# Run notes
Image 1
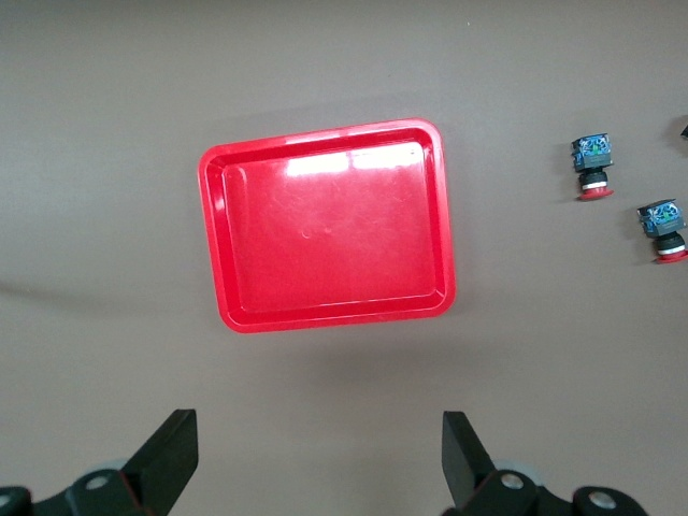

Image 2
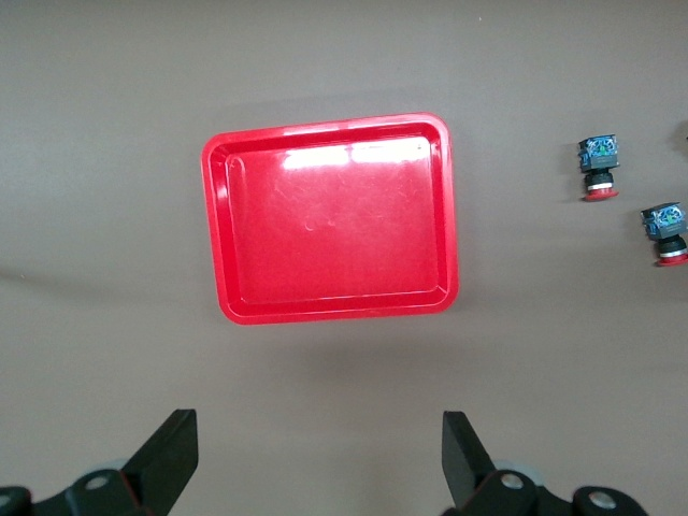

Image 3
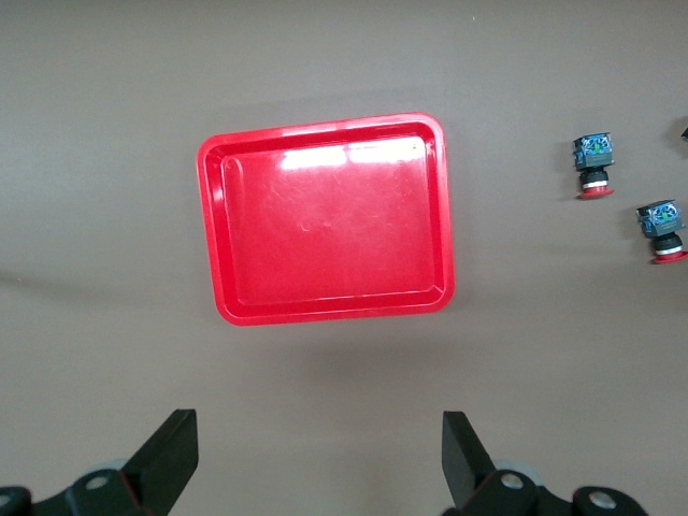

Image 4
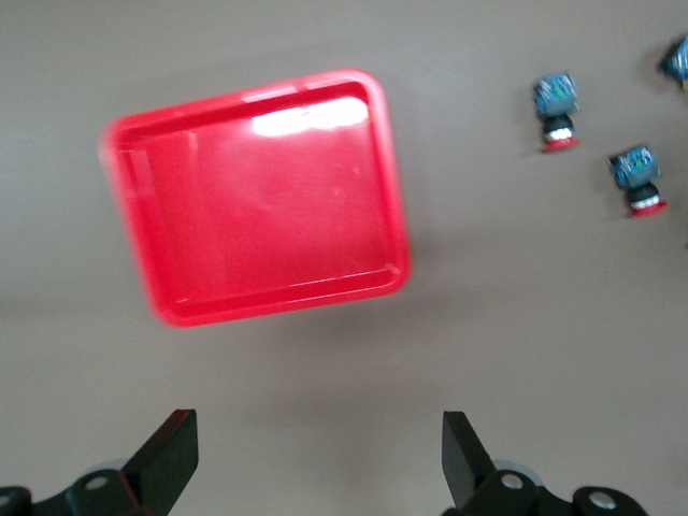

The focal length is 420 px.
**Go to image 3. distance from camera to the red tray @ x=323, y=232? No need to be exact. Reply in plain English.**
The estimated depth of the red tray @ x=323, y=232 from the camera is 59 centimeters.

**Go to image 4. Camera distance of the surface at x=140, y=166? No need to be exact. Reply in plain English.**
Relative to the camera, the surface at x=140, y=166 sits at a depth of 51 centimeters.

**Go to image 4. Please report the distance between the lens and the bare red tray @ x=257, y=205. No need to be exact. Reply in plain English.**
From where the picture was taken, the bare red tray @ x=257, y=205 is about 52 centimeters away.

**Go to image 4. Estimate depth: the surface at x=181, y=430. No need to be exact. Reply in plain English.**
Seen from the camera, the surface at x=181, y=430 lies at a depth of 14 centimeters.

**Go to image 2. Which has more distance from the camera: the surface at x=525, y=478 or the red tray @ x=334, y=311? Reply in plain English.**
Of the red tray @ x=334, y=311 and the surface at x=525, y=478, the more remote from the camera is the red tray @ x=334, y=311.

